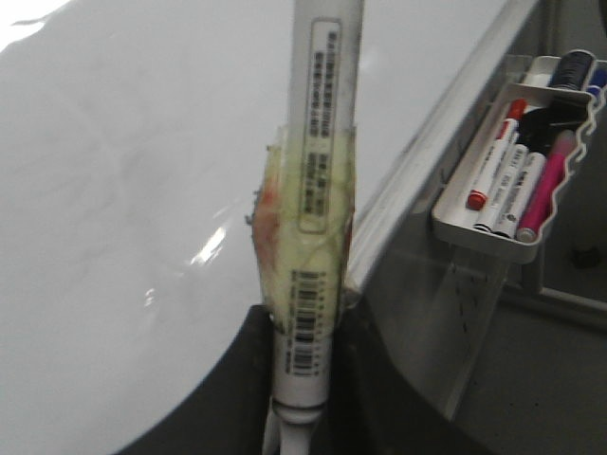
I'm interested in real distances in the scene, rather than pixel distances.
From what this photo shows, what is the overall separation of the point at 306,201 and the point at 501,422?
95.7 centimetres

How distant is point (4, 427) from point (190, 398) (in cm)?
10.3

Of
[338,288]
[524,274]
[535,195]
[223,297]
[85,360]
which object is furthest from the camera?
[524,274]

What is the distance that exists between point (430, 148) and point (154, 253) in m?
0.152

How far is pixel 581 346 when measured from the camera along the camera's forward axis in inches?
36.92

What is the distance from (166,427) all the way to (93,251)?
0.369ft

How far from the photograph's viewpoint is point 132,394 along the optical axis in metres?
0.157

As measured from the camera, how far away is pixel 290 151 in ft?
0.313

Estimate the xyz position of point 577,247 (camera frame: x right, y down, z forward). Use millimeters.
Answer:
(617, 89, 1066)

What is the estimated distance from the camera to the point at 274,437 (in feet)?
0.362

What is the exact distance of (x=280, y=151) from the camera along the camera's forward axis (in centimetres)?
9.8

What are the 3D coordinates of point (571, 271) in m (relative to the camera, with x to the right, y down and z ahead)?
(0.589, 0.139, 1.040)

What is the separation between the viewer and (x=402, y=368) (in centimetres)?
40.9

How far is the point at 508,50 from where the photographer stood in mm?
308

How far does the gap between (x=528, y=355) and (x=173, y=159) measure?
3.177 feet

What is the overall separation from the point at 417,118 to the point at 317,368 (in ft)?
0.589

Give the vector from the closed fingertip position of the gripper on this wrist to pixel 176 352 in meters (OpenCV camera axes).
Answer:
(-0.045, 0.018, 0.050)

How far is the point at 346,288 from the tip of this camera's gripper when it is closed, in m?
0.086

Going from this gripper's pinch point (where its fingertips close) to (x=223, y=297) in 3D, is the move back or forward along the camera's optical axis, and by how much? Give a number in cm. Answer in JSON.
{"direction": "forward", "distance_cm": 6.2}

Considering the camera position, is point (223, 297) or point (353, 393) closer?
point (353, 393)

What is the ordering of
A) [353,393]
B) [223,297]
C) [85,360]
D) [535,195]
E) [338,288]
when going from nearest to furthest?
[353,393]
[338,288]
[85,360]
[223,297]
[535,195]

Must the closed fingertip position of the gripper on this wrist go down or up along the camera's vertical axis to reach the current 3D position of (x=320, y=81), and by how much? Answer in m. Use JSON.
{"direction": "up", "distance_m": 0.058}

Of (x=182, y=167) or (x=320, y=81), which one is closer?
(x=320, y=81)

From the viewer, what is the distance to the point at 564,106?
1.507 feet

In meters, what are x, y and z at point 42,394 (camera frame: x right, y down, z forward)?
(-0.081, 0.058, 0.147)

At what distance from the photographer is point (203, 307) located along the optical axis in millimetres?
174
